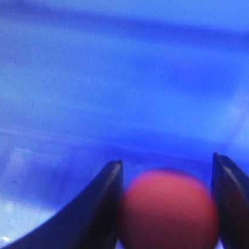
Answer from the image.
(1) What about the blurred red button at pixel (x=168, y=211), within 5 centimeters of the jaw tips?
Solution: Yes.
